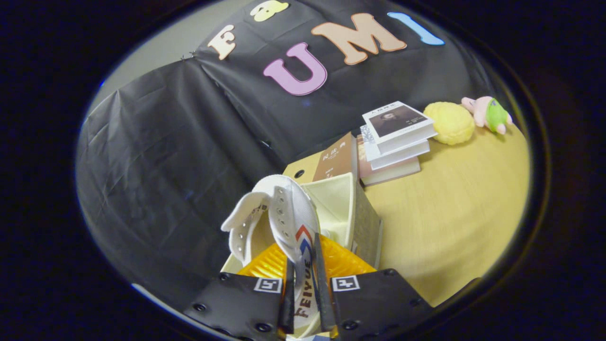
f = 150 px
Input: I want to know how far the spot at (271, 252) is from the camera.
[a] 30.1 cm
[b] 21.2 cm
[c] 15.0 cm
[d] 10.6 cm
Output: d
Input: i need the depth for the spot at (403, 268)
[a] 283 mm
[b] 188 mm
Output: b
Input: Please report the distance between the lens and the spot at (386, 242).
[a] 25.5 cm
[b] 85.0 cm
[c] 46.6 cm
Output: a
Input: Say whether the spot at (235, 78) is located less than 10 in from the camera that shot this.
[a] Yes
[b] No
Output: b
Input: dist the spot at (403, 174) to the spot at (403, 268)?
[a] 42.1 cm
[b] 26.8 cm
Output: b
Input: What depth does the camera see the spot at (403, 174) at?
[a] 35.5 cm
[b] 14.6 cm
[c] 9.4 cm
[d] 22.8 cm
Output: a
